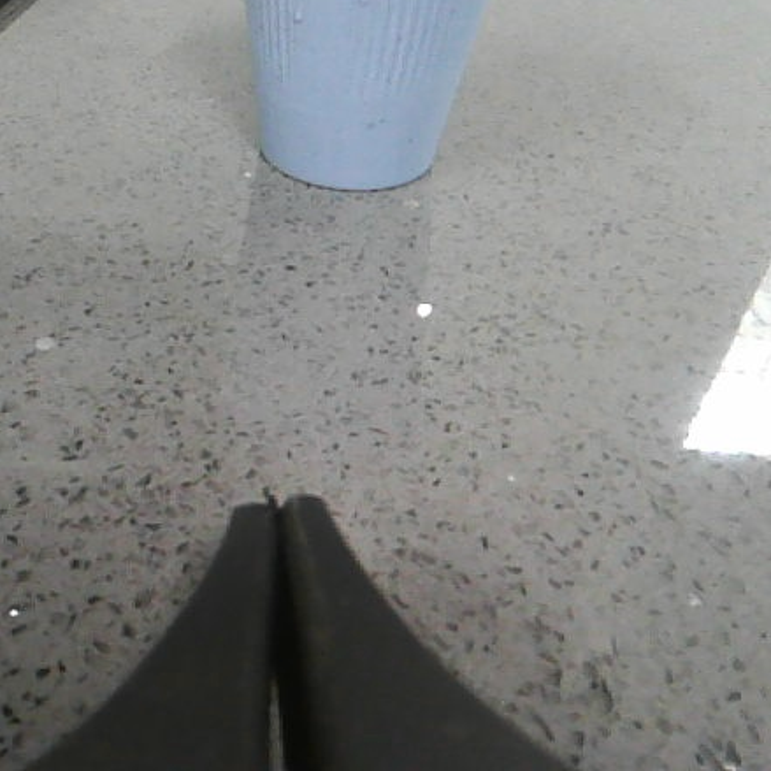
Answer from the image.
- TCP lateral offset to the pale blue ribbed cup: right by 2.2 centimetres
- axial distance tip to the pale blue ribbed cup: 13.6 centimetres
- the pale blue ribbed cup offset above or below gripper aim (wrist camera): up by 6.2 centimetres
